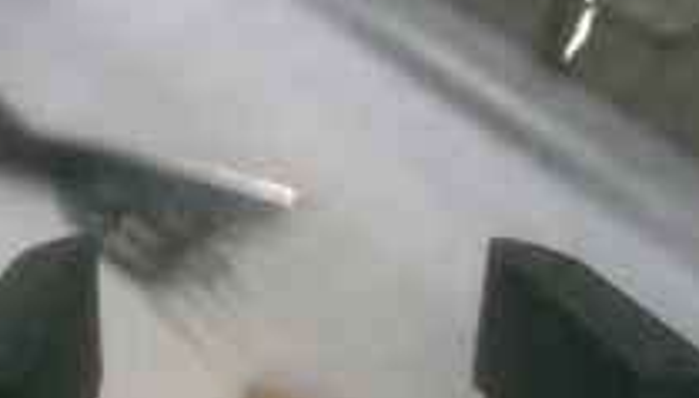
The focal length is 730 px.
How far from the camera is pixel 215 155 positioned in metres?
0.20

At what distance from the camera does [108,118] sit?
8.12 inches

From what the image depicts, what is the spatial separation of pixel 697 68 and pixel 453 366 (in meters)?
0.08

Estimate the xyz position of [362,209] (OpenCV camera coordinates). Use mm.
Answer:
(3, 3, 194)

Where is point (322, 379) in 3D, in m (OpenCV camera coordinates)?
(-0.007, 0.044, 0.175)

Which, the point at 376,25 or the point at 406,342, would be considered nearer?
the point at 406,342

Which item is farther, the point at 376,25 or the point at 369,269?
the point at 376,25

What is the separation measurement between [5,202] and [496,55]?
14.4cm

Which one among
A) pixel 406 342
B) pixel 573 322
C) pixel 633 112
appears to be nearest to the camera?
pixel 573 322

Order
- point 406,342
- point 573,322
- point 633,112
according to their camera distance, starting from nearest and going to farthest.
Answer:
point 573,322
point 406,342
point 633,112

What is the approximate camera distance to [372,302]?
0.18m

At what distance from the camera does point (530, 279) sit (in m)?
0.09

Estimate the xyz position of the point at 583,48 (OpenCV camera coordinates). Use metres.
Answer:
(0.056, -0.037, 0.194)

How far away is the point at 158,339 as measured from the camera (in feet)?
0.59

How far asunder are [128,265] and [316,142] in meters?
0.06

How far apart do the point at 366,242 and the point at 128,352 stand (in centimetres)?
6.7

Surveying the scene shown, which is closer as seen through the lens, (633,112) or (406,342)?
(406,342)

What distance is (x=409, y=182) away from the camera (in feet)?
0.65

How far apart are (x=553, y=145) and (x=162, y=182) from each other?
4.03 inches

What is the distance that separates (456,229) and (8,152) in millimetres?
125

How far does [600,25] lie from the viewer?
0.18m

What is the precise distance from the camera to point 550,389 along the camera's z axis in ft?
0.29

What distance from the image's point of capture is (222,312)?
0.18 m
